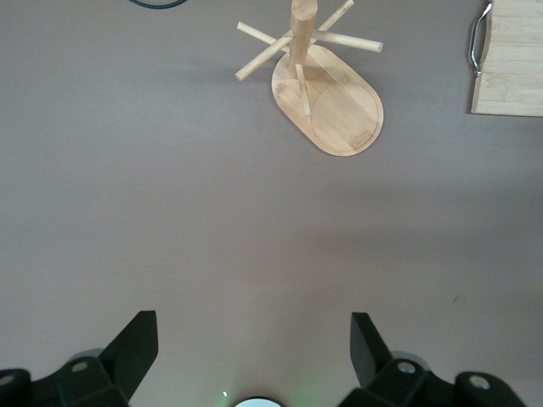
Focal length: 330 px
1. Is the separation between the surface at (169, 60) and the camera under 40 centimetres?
No
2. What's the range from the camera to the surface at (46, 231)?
Its depth is about 64.7 centimetres.
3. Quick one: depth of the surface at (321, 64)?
It's 56.7 centimetres away.
